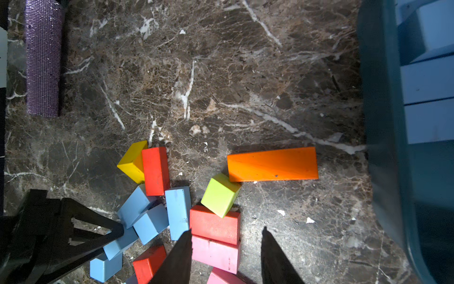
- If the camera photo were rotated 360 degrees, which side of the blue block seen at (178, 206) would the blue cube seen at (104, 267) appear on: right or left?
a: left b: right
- a
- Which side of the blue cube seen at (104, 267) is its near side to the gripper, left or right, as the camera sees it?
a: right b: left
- a
